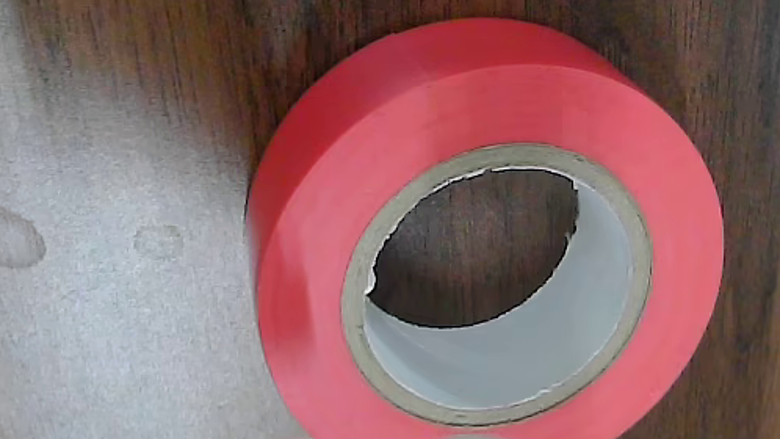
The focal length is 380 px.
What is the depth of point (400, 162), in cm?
9.0
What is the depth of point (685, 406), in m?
0.170
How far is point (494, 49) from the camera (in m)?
0.093
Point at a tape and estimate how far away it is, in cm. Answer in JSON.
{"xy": [442, 104], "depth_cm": 8.8}
